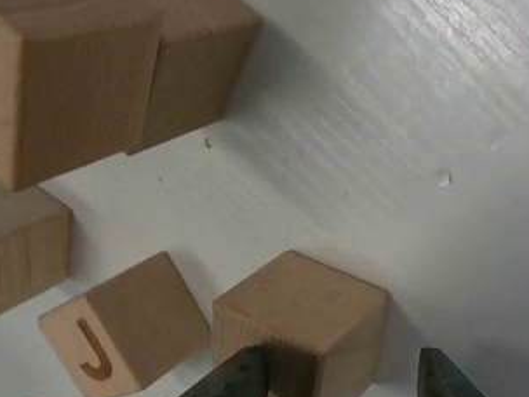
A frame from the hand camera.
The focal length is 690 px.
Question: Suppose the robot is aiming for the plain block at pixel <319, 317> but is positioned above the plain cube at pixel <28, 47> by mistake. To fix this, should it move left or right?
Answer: right

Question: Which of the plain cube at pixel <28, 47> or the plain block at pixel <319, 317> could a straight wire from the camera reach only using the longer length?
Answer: the plain block

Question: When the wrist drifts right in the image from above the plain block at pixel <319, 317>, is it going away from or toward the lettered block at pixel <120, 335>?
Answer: away from

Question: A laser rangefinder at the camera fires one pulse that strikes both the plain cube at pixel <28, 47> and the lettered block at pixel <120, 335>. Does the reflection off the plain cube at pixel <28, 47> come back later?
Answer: no

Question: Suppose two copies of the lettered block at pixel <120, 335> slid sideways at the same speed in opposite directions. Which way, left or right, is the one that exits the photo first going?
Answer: left

